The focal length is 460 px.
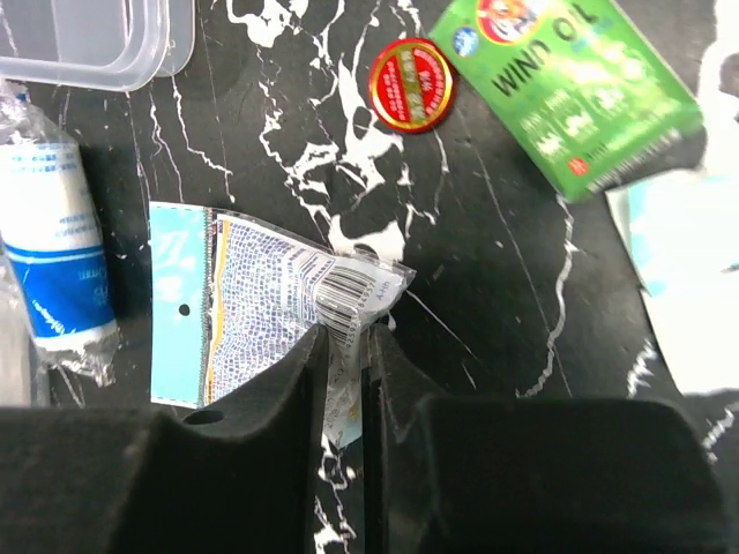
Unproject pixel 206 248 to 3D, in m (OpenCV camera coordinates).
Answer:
(-0.059, -0.012, 0.163)

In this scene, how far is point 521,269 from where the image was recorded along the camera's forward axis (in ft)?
0.462

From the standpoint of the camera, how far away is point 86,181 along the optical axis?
0.602ft

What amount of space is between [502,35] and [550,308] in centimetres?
7.9

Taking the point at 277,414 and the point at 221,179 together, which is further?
the point at 221,179

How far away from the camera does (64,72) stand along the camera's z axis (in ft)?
0.490

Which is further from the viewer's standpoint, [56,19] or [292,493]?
[56,19]

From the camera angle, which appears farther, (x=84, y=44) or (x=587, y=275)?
(x=84, y=44)

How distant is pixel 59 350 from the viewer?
0.184m

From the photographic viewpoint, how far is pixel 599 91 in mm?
103

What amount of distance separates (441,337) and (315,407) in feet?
0.219

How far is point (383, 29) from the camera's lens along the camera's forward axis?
5.31 inches

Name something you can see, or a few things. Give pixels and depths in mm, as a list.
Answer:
- foil packet [254,300]: 158 mm
- bandage roll [52,242]: 173 mm

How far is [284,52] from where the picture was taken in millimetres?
147

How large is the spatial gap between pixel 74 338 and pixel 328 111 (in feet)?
0.451

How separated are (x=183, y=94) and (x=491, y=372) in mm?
148

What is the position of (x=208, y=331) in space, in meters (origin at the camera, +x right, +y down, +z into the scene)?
(-0.060, 0.019, 0.168)

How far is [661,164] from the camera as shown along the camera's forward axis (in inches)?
4.75
